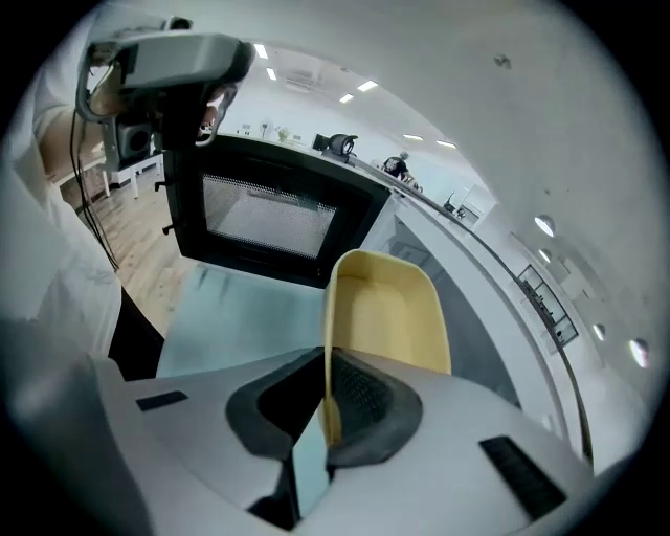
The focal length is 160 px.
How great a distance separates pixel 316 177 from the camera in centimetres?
18.2

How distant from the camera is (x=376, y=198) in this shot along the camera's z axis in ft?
0.658

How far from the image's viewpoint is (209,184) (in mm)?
194

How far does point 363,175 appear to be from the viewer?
178 millimetres

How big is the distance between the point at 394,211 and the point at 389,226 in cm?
2.5

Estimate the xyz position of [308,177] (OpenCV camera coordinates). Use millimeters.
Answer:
(-31, -116, 183)

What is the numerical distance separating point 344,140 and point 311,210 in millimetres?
955

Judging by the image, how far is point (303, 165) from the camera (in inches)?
6.67

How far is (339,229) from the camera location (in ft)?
0.843

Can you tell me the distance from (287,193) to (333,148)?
1.045 meters

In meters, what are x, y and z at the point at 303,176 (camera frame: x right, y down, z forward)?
(-0.038, -0.118, 0.182)

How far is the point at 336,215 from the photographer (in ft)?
0.763

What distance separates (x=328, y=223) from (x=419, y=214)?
136 mm

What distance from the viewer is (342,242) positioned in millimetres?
276
